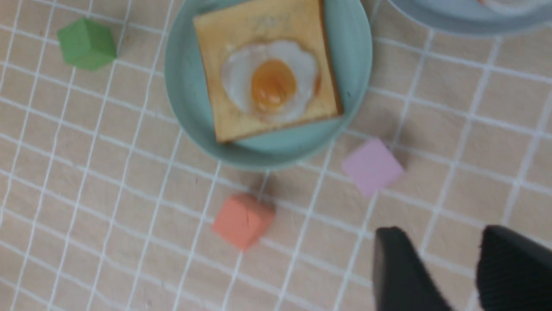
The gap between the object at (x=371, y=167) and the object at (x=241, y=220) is 7.7 centimeters.
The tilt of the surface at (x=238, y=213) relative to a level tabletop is 2°.
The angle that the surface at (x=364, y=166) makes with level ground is 1°.
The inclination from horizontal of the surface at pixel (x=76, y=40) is 1°.
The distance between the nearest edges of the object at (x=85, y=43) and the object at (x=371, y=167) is 25.5 centimeters.
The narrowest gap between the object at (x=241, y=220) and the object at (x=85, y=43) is 19.1 centimeters.
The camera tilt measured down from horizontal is 71°.
